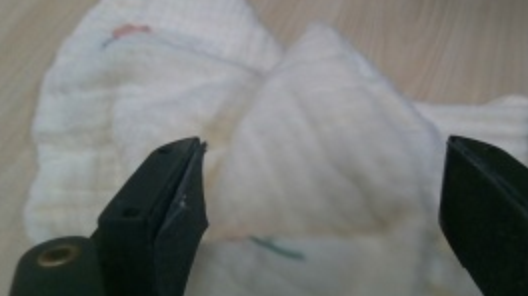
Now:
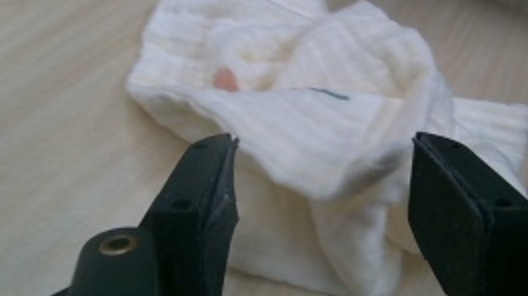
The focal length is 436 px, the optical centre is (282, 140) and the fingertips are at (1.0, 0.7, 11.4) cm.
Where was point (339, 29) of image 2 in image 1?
[293, 81]
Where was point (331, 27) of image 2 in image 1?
[282, 79]
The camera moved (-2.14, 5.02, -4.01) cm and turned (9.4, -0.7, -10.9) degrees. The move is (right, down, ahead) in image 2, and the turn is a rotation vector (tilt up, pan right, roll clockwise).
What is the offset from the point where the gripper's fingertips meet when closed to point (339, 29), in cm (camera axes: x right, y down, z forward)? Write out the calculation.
In image 1: (293, 81)
Lens distortion: small
Without the rotation = (293, 81) rotated by (-9.4, 0.7, 10.9) degrees = (302, 156)
Shift in y = 156 − 29 = 127 px
Pixels from centre = 156 − 140 = 16 px
Depth = (focal length × move down − pixels from centre × move ahead) / shift = (436 × 5.02 − 16 × (-4.01)) / 127 = (2188.72 − (-64.16)) / 127 = 2252.88 / 127 = 17.7 cm
Right of the camera = (x − centre x) × depth / focal length = (339 − 282) × 17.7 / 436 = 2.3 cm
Down from the camera = (y − centre y) × depth / focal length = (29 − 140) × 17.7 / 436 = -4.5 cm
From the fingertips = (right, down, depth) − fingertips = (2.3, -4.5, 17.7) − (1.0, 0.7, 11.4) = (1.3, -5.2, 6.3) cm
Between the fingers? no
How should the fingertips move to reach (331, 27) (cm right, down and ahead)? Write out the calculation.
In image 1: (282, 79)
Lens distortion: small
Without the rotation = (282, 79) rotated by (-9.4, 0.7, 10.9) degrees = (292, 152)
Shift in y = 152 − 27 = 125 px
Pixels from centre = 152 − 140 = 12 px
Depth = (focal length × move down − pixels from centre × move ahead) / shift = (436 × 5.02 − 12 × (-4.01)) / 125 = (2188.72 − (-48.12)) / 125 = 2236.84 / 125 = 17.9 cm
Right of the camera = (x − centre x) × depth / focal length = (331 − 282) × 17.9 / 436 = 2.0 cm
Down from the camera = (y − centre y) × depth / focal length = (27 − 140) × 17.9 / 436 = -4.6 cm
From the fingertips = (right, down, depth) − fingertips = (2.0, -4.6, 17.9) − (1.0, 0.7, 11.4) = (1.0, -5.3, 6.5) cm
Between the fingers? no
